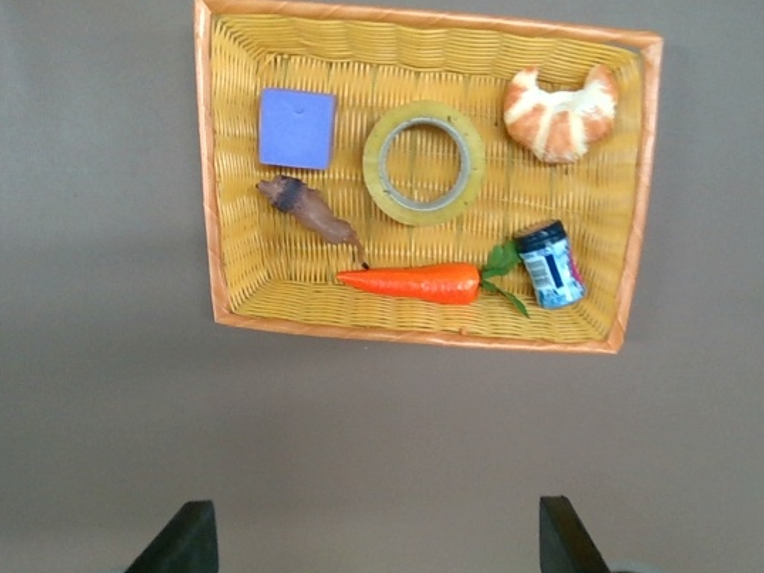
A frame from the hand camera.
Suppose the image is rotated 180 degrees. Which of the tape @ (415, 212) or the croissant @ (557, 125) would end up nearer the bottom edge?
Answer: the croissant
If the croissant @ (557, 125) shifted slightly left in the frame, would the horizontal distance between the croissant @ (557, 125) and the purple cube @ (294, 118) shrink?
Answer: yes
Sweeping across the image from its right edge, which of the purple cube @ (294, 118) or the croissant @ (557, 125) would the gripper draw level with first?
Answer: the croissant
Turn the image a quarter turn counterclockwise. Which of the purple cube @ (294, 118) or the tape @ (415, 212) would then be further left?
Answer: the purple cube
